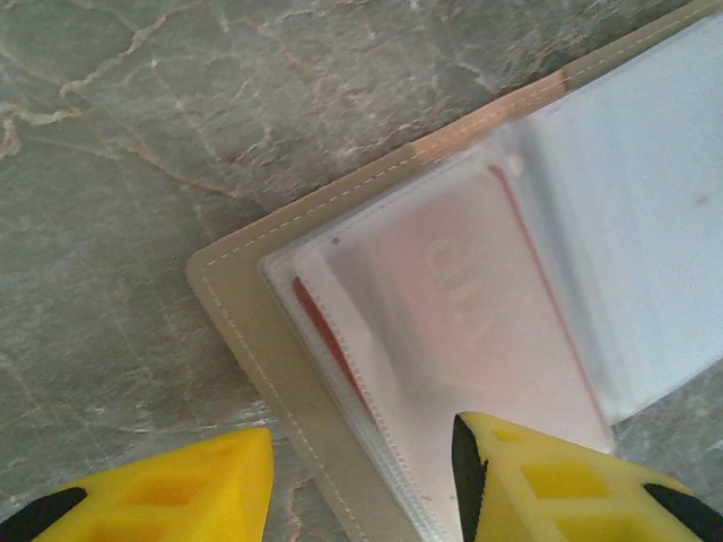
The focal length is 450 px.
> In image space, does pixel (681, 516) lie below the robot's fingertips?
Yes.
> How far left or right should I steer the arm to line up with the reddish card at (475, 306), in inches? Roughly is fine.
1 in to the right to line up with the reddish card at (475, 306).
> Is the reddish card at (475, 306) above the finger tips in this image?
Yes.
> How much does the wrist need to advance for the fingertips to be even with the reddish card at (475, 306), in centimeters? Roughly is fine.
Roughly 3 cm ahead of the tips.
